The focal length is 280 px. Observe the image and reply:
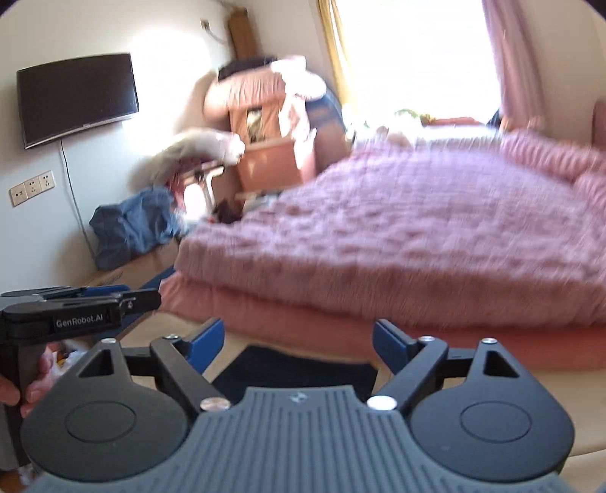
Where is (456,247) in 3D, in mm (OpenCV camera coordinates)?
(281, -13, 456)

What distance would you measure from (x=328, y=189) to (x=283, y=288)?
0.75 metres

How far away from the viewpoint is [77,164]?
41.27 inches

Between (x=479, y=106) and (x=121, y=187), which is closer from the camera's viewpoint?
(x=121, y=187)

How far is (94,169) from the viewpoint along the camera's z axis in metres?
1.15

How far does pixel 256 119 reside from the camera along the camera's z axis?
175.3cm

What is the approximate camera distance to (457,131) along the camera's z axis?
5.597 feet

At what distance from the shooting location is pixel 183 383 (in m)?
0.06

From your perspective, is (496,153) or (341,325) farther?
(496,153)

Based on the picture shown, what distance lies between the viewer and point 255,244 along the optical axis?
62.1cm

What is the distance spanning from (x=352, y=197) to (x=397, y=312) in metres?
0.66

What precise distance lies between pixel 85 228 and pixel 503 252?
5.402 ft

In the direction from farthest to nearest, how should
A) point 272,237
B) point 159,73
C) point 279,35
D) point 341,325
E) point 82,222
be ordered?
point 279,35, point 159,73, point 82,222, point 272,237, point 341,325

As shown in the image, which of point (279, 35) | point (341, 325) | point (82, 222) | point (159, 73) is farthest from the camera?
point (279, 35)

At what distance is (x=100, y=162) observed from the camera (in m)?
1.17

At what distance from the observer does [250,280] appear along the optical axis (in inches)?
22.28

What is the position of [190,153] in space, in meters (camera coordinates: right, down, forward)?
(-0.604, -0.552, 1.396)

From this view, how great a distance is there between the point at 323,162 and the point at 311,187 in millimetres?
914

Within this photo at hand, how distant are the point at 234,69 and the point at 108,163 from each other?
3.450 feet

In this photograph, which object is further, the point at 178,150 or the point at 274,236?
the point at 178,150

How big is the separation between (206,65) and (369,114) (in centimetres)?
133.9

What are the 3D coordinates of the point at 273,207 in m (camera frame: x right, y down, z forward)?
(-0.093, -0.161, 0.952)

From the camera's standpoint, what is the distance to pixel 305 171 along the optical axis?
6.280 feet
